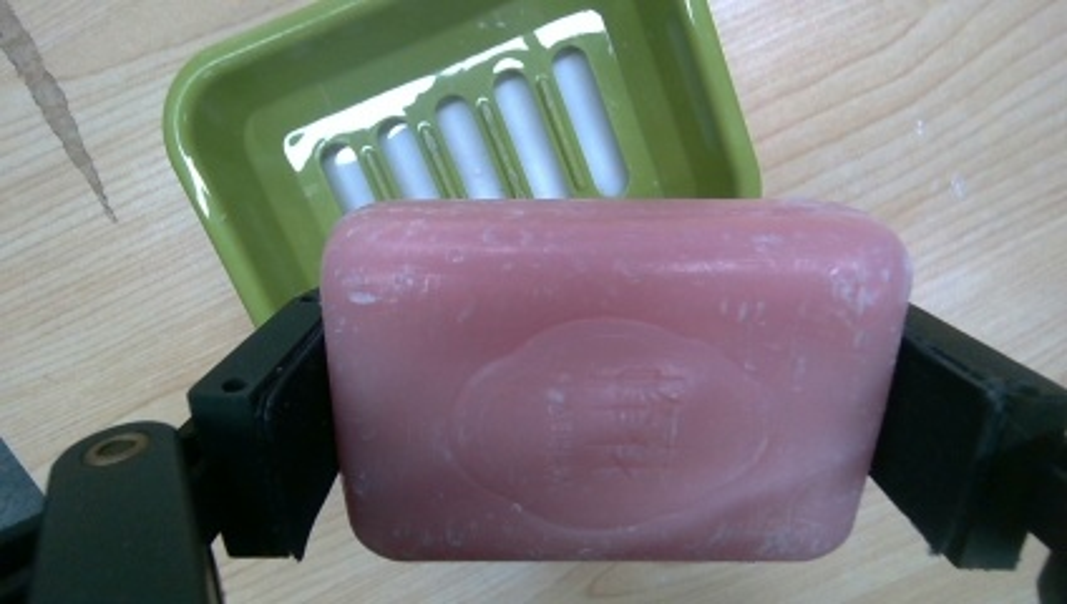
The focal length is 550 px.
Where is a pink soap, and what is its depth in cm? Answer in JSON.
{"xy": [612, 358], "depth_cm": 6.8}
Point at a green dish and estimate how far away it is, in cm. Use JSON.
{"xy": [298, 94], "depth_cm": 14.1}
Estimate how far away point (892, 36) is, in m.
0.164
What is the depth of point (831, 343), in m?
0.068
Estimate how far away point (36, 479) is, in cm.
17.5
